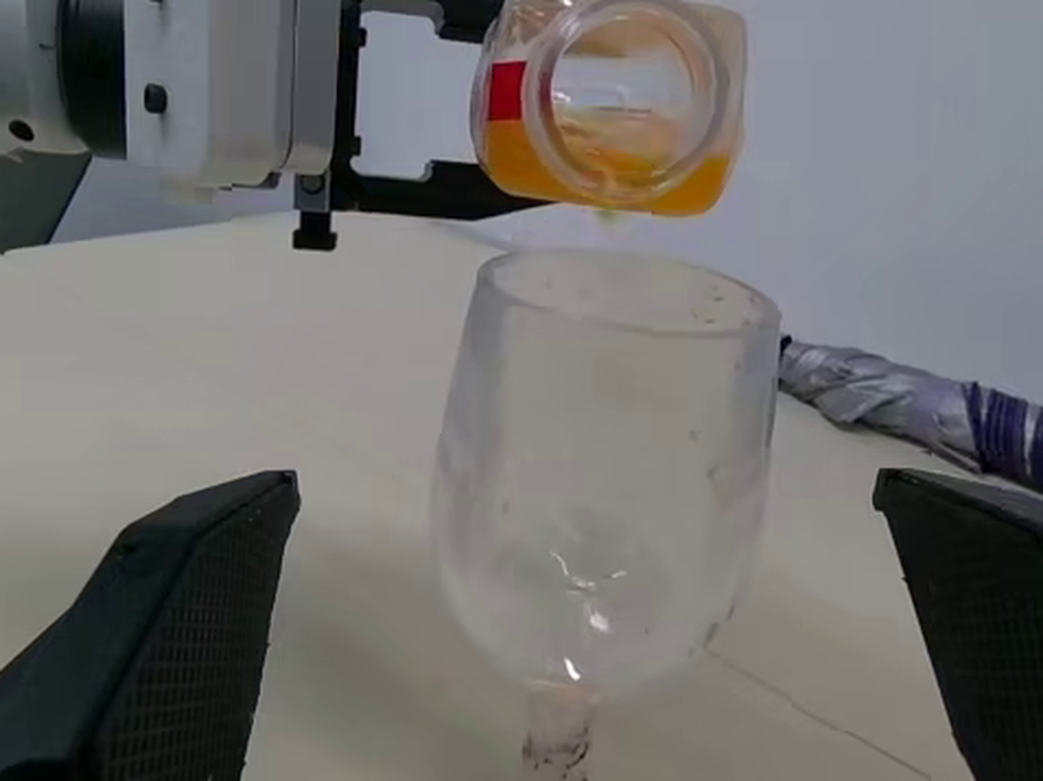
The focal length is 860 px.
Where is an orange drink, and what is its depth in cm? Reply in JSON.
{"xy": [600, 162], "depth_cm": 17.6}
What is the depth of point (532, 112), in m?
0.174
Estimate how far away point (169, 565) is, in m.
0.072
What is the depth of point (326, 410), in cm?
49.4
